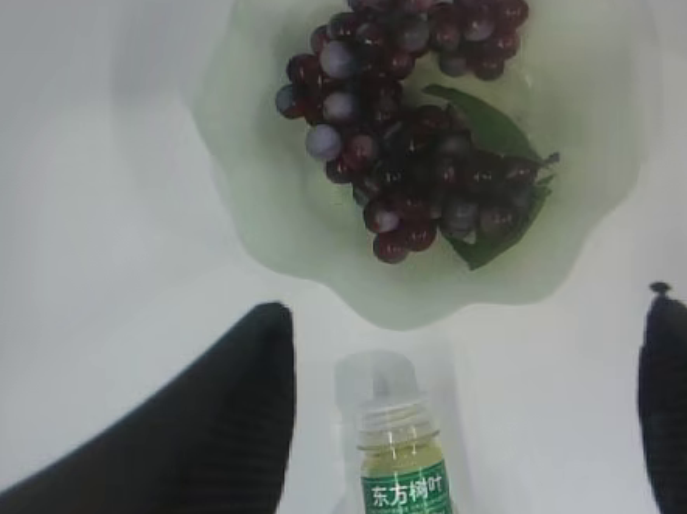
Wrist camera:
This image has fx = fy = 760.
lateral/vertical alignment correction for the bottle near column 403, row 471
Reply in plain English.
Pointing the fingers straight at the bottle near column 403, row 471 calls for a shift of 1.0 in left and 7.4 in down.
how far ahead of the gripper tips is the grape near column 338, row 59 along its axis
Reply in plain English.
In the pointing direction, the distance still to close between the jaws and the grape near column 338, row 59 is 10.2 in.
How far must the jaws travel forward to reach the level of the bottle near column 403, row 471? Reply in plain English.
For the fingertips to be even with the bottle near column 403, row 471, the arm must advance 6.9 in.
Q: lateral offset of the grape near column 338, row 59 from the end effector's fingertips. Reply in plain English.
The lateral shift required before the jaws line up with the grape near column 338, row 59 is 2.3 in left.
